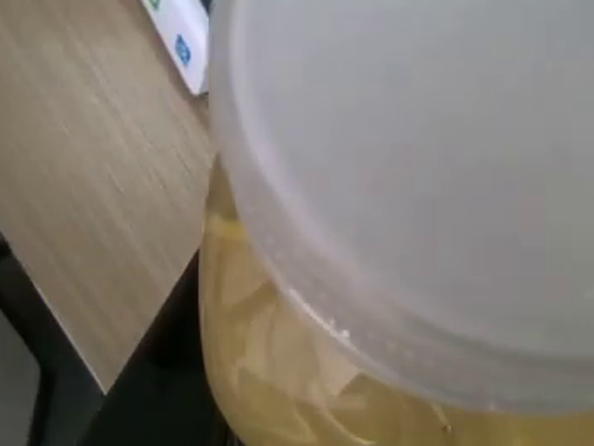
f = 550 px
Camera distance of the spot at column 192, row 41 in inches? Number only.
13.9
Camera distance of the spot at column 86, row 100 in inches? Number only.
14.5
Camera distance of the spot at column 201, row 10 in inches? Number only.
13.6
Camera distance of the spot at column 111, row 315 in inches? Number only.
13.0
